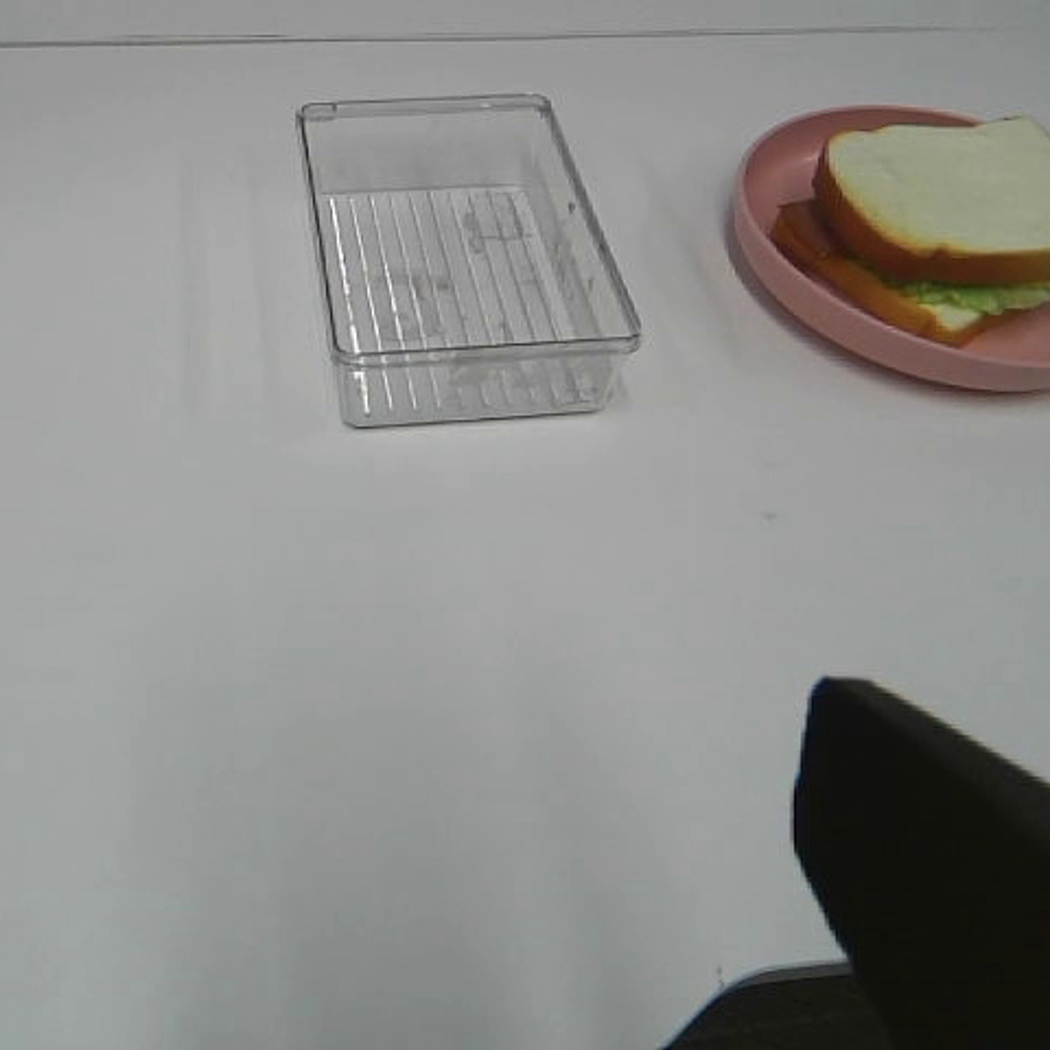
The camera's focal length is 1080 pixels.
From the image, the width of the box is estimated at 5.6 in.
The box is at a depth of 22.2 in.
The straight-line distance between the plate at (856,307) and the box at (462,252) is 7.8 in.
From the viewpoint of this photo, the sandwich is 20.0 in away.
